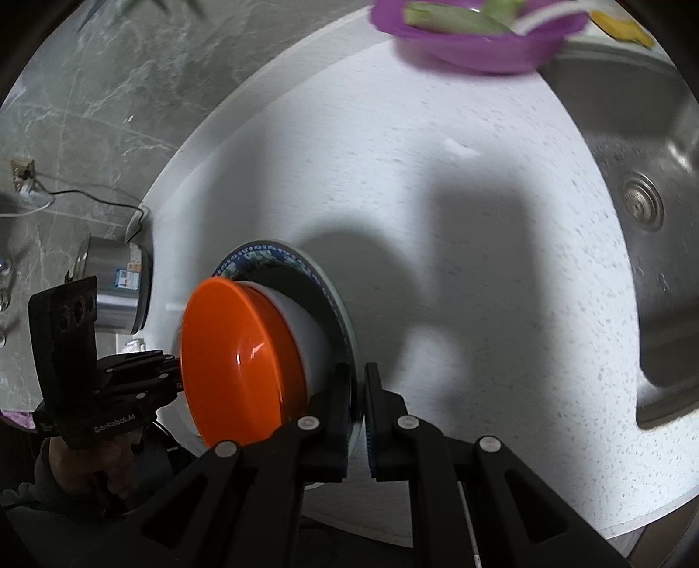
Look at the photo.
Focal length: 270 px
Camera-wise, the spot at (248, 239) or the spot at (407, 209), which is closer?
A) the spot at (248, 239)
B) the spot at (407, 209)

B

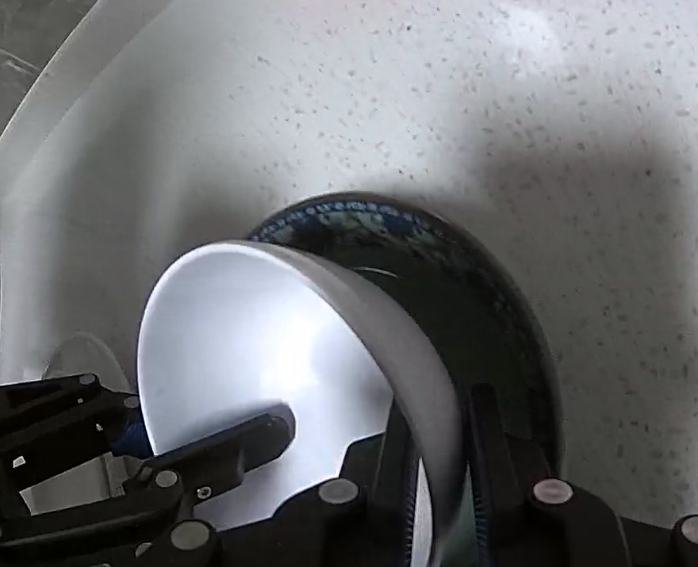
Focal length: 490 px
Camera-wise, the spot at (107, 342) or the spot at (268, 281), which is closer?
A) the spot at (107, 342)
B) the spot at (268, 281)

B

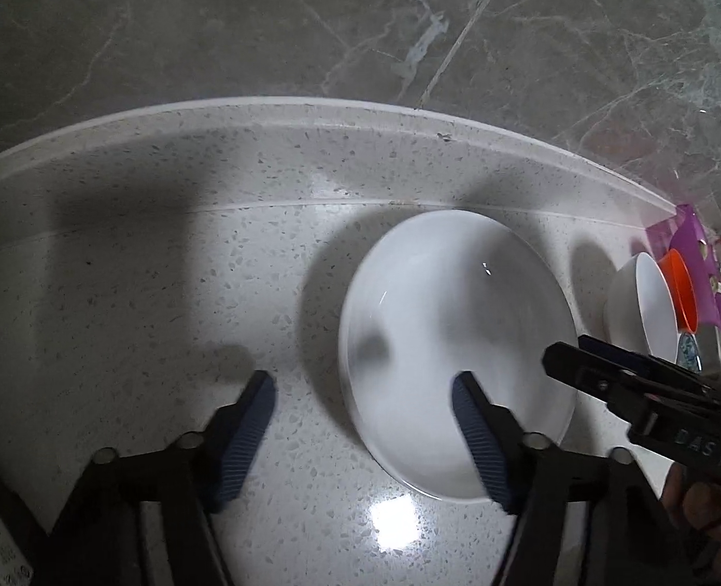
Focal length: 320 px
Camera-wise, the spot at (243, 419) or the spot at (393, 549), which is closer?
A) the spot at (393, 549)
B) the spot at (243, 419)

B

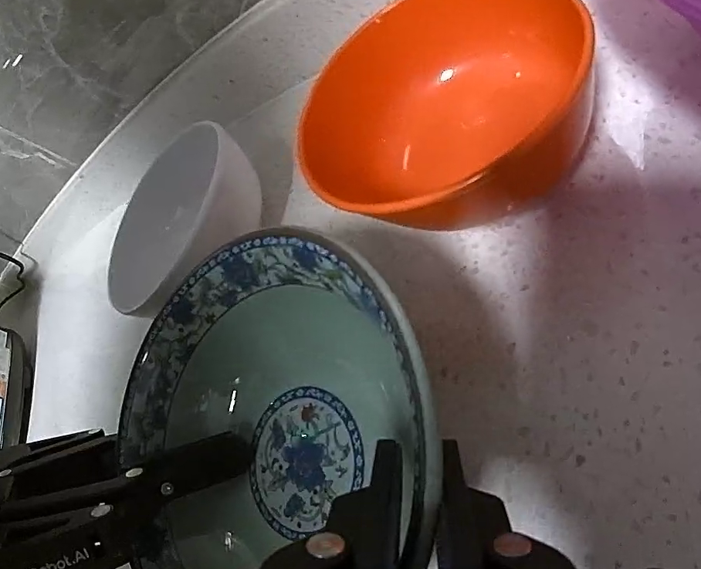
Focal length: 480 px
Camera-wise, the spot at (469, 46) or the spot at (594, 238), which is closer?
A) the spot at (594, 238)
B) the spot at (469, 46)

A

